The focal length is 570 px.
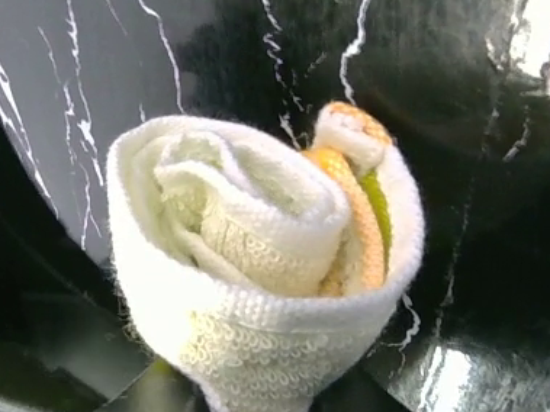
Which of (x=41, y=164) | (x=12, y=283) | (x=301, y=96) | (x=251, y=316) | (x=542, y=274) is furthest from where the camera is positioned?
(x=41, y=164)

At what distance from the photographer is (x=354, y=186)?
0.10 meters

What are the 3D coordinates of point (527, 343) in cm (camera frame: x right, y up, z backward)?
(4.8, -2.6, -10.7)

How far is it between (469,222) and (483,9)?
0.04m

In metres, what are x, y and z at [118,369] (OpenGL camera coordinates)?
(-0.045, -0.047, -0.158)

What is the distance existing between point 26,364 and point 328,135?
0.290ft

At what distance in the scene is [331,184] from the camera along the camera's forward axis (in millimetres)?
96

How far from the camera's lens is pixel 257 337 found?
0.08 metres

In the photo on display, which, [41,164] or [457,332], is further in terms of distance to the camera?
[41,164]

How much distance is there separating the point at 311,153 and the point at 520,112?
0.04m

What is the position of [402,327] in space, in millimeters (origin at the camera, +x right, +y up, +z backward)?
(29, -28, -130)

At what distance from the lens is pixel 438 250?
4.46 inches

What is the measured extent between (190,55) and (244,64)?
19mm

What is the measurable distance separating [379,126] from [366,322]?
40 millimetres

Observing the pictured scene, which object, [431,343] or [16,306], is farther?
[16,306]

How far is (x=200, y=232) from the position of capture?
0.09 m

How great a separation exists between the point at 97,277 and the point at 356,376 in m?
0.09

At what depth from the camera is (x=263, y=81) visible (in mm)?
130

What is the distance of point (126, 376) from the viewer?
0.521ft

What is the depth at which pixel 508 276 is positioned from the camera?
0.10 meters

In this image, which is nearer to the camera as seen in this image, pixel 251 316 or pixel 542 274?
pixel 251 316

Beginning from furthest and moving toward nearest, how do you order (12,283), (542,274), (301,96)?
(12,283) > (301,96) > (542,274)

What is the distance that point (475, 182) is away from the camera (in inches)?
4.00
